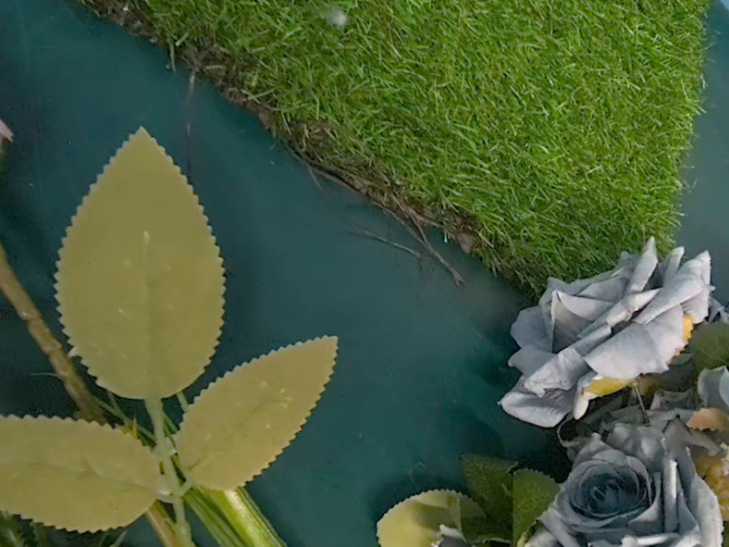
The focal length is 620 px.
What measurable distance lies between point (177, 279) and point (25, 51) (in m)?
0.102

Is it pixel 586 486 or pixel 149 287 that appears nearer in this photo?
pixel 149 287

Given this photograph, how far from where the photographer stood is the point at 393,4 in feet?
0.962

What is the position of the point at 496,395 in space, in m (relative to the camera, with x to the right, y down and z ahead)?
(0.060, 0.052, 0.273)

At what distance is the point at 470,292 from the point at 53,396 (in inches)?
6.16

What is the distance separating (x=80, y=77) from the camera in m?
0.254

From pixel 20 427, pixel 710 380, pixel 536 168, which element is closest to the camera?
pixel 20 427

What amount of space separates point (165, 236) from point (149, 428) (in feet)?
0.215

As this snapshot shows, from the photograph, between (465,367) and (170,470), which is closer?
(170,470)

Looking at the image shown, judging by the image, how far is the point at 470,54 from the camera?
0.303m

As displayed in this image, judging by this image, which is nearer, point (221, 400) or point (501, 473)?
point (221, 400)

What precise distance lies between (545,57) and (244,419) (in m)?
0.227

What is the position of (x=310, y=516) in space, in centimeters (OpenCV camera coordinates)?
(-1.8, 8.5, 23.6)

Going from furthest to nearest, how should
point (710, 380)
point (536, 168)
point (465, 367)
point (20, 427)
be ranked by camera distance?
point (536, 168), point (465, 367), point (710, 380), point (20, 427)

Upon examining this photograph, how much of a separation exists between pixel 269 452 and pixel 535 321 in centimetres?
12.2

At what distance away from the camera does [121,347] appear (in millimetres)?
198

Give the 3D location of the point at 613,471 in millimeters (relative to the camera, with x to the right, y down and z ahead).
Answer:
(97, 73, 224)

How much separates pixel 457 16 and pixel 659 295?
6.43 inches

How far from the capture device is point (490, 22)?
1.025ft

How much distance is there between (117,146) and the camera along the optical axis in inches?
9.91

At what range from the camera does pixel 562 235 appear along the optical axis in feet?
0.971

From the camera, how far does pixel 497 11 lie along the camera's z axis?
315 millimetres

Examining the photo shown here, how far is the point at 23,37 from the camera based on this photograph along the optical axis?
252 mm
